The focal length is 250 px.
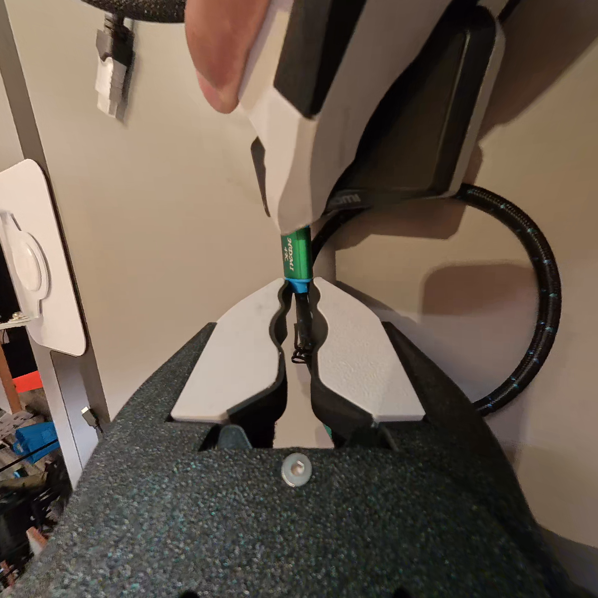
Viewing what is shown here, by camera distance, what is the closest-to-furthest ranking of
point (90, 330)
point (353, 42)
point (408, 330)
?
1. point (353, 42)
2. point (408, 330)
3. point (90, 330)

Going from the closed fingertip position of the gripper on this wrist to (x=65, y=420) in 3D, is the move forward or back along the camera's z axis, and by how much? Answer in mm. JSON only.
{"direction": "forward", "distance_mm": 250}

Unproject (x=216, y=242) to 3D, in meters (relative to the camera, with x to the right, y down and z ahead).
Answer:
(-0.060, -0.041, 0.183)

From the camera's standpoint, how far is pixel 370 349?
0.082 meters

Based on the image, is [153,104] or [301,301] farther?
[153,104]

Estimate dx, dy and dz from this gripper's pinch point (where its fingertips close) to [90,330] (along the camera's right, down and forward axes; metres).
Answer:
(-0.247, 0.048, 0.153)

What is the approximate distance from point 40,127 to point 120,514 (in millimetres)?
373

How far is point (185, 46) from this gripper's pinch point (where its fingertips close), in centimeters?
16.8

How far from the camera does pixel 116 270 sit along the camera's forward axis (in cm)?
24.7

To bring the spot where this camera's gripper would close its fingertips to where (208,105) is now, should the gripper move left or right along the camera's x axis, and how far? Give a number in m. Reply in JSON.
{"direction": "left", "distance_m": 0.058}

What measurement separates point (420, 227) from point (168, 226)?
18.3 cm

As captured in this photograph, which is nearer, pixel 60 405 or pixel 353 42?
pixel 353 42

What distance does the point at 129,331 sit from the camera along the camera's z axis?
0.855ft

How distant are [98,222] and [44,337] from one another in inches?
9.15

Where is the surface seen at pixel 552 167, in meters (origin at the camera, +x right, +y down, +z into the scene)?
(0.100, -0.052, 0.098)

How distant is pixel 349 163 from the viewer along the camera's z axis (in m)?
0.081

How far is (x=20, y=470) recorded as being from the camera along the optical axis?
3473 millimetres

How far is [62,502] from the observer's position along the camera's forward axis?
333.9 centimetres

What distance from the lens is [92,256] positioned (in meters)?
0.261

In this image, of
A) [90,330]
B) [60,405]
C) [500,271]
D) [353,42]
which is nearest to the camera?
[353,42]

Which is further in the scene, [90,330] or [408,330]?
[90,330]

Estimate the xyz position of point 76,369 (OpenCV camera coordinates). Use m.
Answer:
(-0.299, 0.095, 0.337)

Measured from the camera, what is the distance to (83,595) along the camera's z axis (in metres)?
0.036

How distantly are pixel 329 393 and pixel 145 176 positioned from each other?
0.736 ft

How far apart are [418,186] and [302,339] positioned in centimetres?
9.5

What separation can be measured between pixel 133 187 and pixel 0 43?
23.2 cm

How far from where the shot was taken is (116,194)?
22.3 centimetres
